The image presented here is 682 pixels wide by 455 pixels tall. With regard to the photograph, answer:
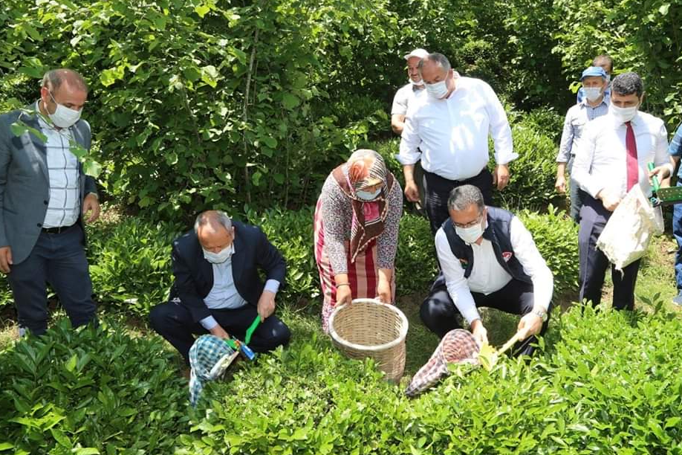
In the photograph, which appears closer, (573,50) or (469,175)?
(469,175)

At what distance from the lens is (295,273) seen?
16.6 ft

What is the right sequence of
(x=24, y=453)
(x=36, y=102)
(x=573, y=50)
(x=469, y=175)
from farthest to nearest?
(x=573, y=50), (x=469, y=175), (x=36, y=102), (x=24, y=453)

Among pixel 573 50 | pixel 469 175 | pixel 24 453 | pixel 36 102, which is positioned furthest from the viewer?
pixel 573 50

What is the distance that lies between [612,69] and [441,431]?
4.93 metres

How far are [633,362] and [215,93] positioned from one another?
3.95 meters

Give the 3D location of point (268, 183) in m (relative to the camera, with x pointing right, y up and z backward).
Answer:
(-0.70, 0.43, -5.93)

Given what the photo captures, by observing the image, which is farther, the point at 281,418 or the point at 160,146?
the point at 160,146

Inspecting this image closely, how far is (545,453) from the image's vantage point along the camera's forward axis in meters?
2.69

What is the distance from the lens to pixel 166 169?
18.0ft

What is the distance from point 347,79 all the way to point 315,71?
3714 millimetres

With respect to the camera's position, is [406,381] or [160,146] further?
[160,146]

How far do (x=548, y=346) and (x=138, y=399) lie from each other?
7.64 ft

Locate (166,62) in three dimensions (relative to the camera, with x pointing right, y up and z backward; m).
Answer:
(-1.40, 1.33, -4.94)

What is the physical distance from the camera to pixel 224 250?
383 centimetres

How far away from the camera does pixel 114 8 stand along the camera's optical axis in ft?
14.0

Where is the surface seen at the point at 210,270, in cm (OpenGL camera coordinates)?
(-84, -28, -394)

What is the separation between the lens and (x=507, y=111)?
9.44 meters

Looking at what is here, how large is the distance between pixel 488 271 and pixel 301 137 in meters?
2.40

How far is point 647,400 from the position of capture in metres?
2.74

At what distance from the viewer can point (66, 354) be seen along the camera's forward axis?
313 cm

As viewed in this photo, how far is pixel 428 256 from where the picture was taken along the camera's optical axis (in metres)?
5.35

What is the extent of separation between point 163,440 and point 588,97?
483 cm
